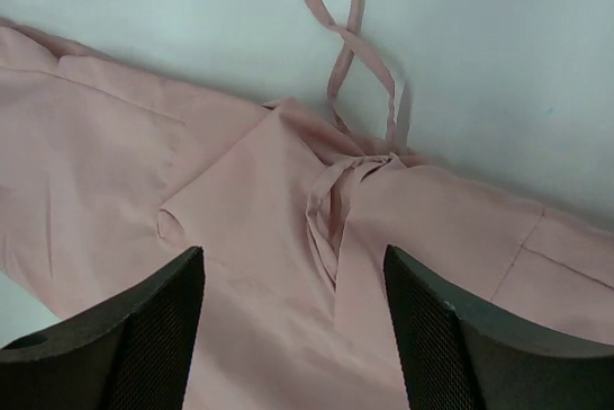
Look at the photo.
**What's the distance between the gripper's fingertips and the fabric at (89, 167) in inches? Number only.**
10.4

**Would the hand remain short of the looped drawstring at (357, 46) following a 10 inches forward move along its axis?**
no

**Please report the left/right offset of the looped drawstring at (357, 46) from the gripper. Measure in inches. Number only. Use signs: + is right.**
+1.6

